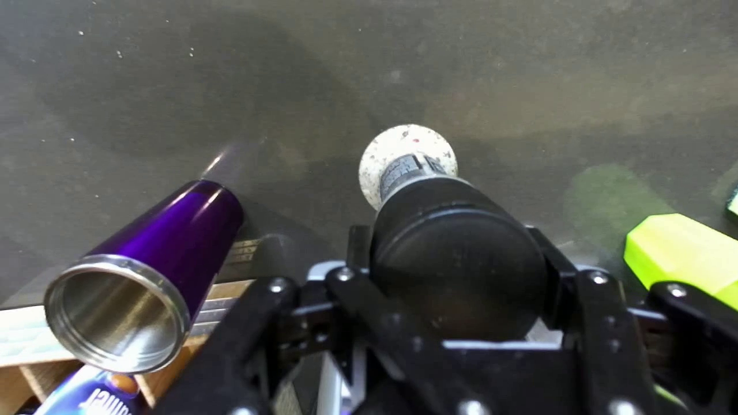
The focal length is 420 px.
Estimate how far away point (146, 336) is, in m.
0.277
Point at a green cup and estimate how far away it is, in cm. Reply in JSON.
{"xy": [681, 248], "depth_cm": 33.4}
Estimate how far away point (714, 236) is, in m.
0.330
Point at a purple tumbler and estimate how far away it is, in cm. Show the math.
Position in the image: (173, 248)
Endpoints: (70, 352), (242, 222)
Size in the image = sqrt((242 - 70)^2 + (352 - 222)^2) = 216 px
Physical size: about 15.9 cm
Distance from the camera = focal length * physical size / size in the image = 420 * 15.9 / 216 = 30.9 cm
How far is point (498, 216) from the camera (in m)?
0.129
